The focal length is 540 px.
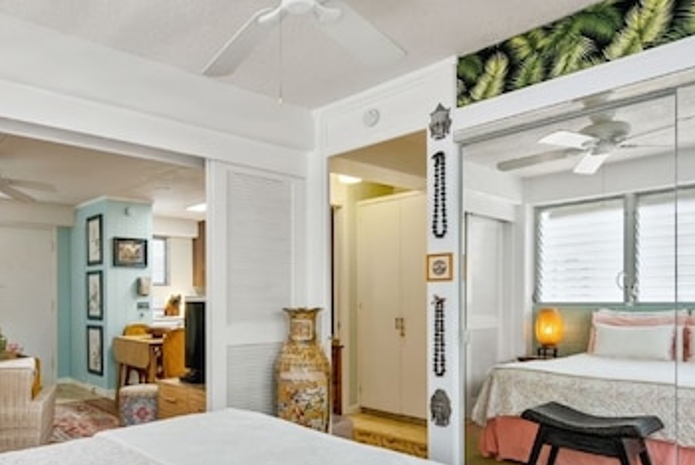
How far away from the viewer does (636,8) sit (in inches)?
113

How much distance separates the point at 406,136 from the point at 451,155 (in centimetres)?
46

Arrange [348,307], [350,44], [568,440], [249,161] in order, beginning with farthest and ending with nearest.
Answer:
[348,307] > [249,161] > [568,440] > [350,44]

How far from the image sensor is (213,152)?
3473 mm

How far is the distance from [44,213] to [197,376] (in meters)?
3.88

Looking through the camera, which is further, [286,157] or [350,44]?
[286,157]

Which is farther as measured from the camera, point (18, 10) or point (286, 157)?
point (286, 157)

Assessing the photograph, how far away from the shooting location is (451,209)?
336cm

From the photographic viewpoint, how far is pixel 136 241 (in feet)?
20.2

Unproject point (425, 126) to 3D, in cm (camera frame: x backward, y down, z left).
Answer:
(-357, -62, -43)

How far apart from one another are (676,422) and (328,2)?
2.31 meters

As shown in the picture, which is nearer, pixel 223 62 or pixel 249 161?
pixel 223 62

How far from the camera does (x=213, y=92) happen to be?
350 centimetres

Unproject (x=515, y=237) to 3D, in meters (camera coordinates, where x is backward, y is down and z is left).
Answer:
(-3.24, 0.05, -0.87)

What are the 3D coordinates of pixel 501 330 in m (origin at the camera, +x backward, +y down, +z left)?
(-3.23, 0.57, -0.82)

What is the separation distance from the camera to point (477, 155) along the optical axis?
337cm

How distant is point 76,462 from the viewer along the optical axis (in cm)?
158

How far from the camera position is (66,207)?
6.46 meters

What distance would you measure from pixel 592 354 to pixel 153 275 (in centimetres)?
575

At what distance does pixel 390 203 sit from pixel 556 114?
8.11 ft

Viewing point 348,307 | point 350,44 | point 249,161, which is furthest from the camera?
point 348,307

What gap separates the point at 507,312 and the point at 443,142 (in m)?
1.05

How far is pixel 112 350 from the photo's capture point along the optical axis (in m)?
5.79
